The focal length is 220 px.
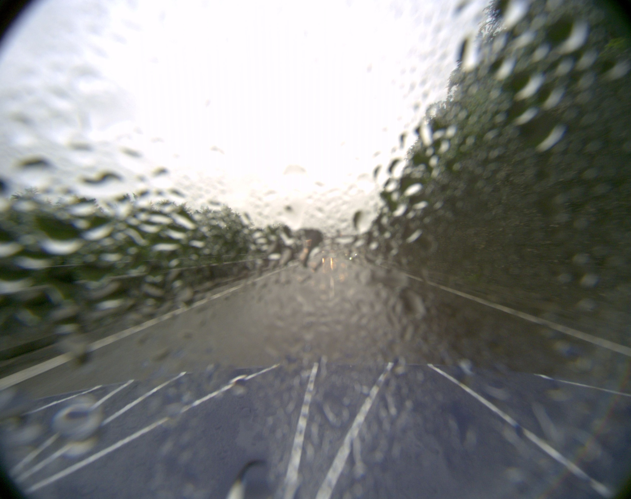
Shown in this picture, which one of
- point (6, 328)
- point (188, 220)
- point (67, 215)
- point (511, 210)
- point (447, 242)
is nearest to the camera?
point (6, 328)

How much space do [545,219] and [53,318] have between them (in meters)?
12.1

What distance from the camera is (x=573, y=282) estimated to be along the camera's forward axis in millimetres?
5168

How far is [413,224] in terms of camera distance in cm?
1759

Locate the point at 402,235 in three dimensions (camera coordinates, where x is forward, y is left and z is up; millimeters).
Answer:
(19678, -7634, 1442)

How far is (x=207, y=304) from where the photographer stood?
22.7ft

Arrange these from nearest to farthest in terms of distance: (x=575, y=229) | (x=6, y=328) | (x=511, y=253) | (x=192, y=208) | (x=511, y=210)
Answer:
(x=6, y=328) < (x=575, y=229) < (x=511, y=253) < (x=511, y=210) < (x=192, y=208)

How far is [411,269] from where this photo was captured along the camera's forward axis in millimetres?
14528

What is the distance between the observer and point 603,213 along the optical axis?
494cm

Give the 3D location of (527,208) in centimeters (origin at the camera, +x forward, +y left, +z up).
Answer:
(701, -667, 136)

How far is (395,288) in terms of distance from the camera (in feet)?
29.0

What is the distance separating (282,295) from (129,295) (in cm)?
436

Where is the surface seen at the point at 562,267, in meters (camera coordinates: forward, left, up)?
(5.50, -6.10, -0.38)

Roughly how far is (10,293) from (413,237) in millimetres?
20366

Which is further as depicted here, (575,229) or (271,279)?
(271,279)

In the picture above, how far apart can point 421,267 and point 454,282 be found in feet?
14.7

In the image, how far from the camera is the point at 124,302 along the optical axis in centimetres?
587

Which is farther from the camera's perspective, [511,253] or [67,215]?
[67,215]

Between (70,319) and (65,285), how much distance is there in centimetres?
604

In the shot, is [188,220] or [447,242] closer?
[447,242]

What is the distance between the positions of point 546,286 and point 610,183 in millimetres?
2621

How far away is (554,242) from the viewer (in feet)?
19.3

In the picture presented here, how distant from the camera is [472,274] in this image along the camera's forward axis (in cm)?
878
